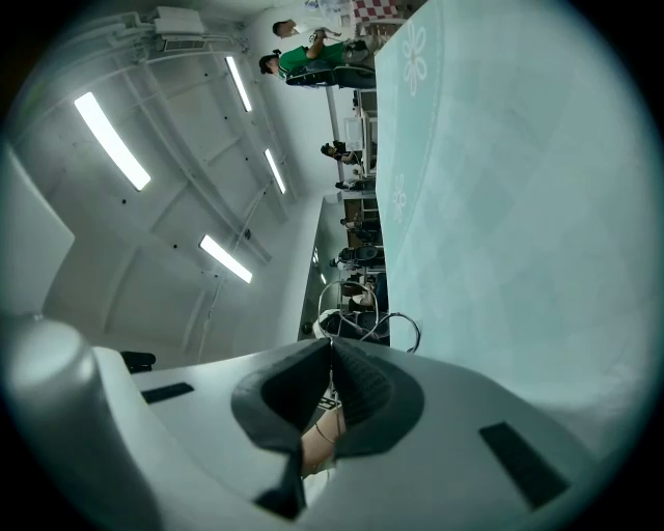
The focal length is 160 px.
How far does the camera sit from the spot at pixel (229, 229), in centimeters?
~304.0cm
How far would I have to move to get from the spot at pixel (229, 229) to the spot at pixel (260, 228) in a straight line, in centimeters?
~97.6cm
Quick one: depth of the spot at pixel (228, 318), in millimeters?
~2985mm
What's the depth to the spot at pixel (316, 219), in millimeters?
~4822mm
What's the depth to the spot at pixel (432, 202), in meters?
~0.229m
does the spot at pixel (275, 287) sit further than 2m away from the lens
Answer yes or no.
Yes
